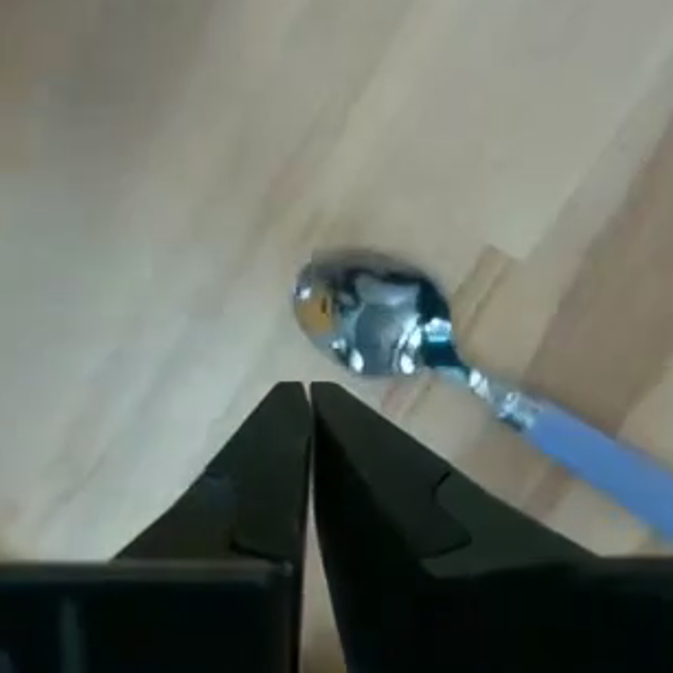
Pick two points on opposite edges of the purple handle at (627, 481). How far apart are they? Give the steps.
True size ≈ 1.6 cm
Edges: (616, 499), (644, 454)
Apparent size = √((644 − 616)² + (499 − 454)²) = 53 px
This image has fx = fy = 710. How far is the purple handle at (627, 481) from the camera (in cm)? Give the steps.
Depth = focal length × true size / apparent size = 710 × 1.6 / 53 = 21.4 cm
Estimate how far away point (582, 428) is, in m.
0.212
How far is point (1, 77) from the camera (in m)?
0.185
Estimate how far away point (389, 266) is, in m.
0.200
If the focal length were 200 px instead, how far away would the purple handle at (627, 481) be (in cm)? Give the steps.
Depth = focal length × true size / apparent size = 200 × 1.6 / 53 = 6.0 cm
